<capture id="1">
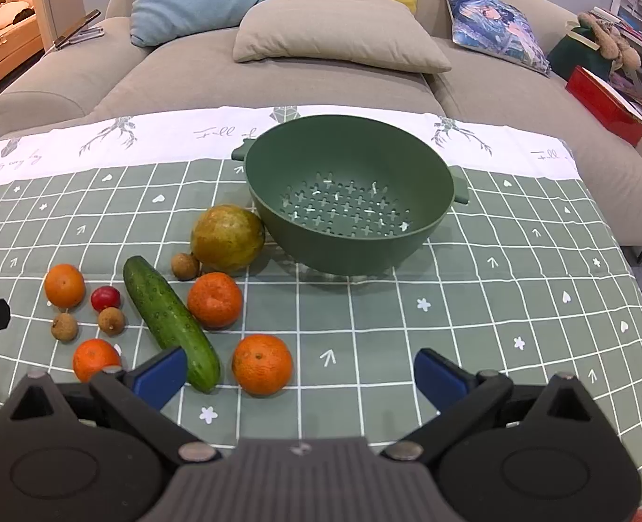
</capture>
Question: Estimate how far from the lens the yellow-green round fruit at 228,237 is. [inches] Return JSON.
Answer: {"answer_in": 11.5}

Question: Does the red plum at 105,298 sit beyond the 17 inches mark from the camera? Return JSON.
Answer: {"answer": false}

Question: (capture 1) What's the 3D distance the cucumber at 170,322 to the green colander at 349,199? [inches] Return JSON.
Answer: {"answer_in": 9.7}

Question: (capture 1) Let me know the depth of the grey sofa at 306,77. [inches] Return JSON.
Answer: {"answer_in": 24.3}

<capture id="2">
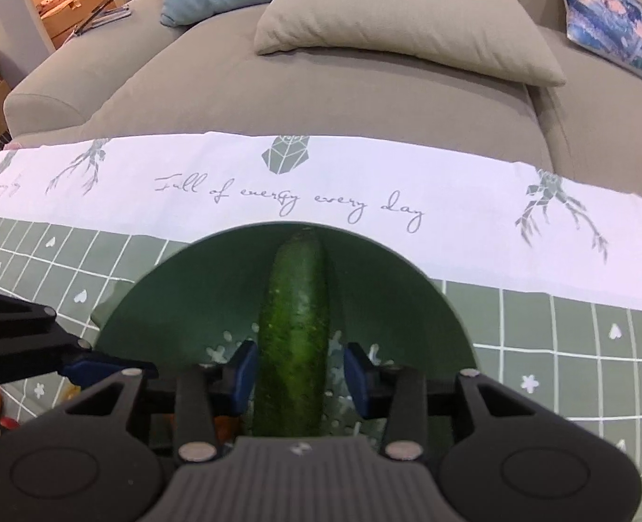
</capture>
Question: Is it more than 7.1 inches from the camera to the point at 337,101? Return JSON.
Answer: {"answer": true}

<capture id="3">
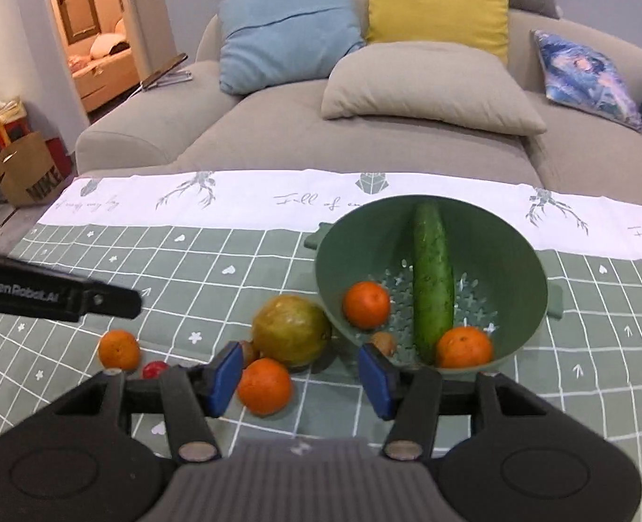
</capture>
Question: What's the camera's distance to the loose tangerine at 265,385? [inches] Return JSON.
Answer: {"answer_in": 10.1}

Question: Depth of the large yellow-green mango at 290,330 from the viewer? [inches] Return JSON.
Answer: {"answer_in": 10.7}

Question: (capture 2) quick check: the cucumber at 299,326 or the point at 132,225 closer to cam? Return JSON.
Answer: {"answer": "cucumber at 299,326"}

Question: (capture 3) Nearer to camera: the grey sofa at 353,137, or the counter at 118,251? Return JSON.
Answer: {"answer": "counter"}

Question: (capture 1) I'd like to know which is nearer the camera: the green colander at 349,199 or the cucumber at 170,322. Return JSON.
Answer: {"answer": "cucumber"}

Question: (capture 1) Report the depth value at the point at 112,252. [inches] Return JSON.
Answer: {"answer_in": 13.4}

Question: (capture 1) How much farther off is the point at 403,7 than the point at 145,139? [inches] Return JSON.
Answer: {"answer_in": 11.6}

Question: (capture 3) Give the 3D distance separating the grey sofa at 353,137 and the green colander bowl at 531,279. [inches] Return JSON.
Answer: {"answer_in": 17.7}

